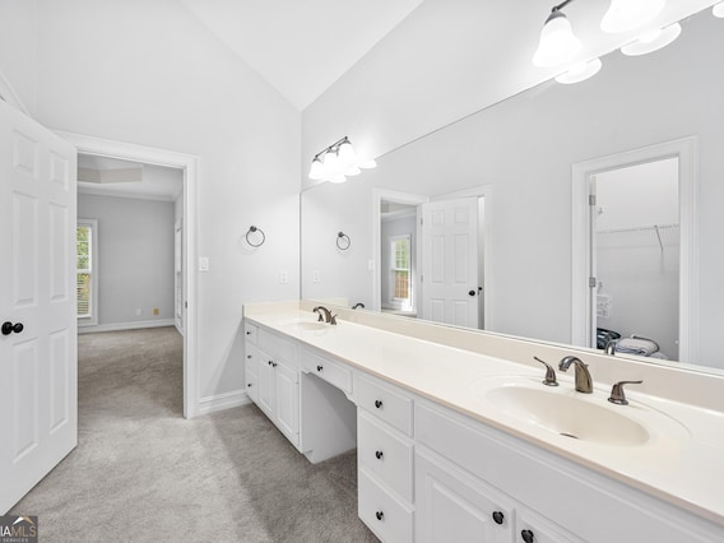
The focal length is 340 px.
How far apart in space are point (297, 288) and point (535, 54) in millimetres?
2470

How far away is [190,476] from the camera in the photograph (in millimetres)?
1882

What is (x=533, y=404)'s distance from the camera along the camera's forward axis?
3.66 ft

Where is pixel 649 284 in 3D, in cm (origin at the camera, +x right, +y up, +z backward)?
(93, -4, -108)

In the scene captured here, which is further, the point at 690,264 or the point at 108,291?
the point at 108,291

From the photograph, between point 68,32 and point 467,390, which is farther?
point 68,32

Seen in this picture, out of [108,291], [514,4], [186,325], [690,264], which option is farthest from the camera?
[108,291]

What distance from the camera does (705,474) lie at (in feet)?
2.08

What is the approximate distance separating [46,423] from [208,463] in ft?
2.99

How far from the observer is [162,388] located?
3.24 metres

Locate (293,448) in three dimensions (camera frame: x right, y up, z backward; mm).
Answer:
(-434, -1127, -2156)

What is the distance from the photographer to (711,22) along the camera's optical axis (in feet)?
3.11

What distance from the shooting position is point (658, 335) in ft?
3.49

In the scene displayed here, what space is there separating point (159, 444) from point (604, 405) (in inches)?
98.4

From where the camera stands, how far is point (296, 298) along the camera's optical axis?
3140 mm

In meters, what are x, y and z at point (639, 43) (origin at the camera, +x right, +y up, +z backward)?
(0.89, 0.73, -1.08)

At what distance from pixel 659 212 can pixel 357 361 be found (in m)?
1.17

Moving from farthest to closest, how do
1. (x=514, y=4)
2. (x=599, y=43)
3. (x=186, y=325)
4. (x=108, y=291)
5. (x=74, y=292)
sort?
(x=108, y=291), (x=186, y=325), (x=74, y=292), (x=514, y=4), (x=599, y=43)

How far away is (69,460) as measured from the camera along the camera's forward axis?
6.67ft

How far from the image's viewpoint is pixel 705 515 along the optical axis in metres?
0.54

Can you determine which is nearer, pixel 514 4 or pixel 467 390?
pixel 467 390

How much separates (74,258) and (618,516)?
2.82m

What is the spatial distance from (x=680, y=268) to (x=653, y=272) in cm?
7
